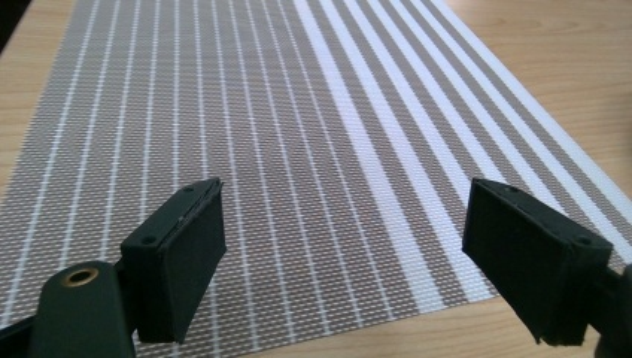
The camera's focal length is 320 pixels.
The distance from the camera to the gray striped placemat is 174mm.
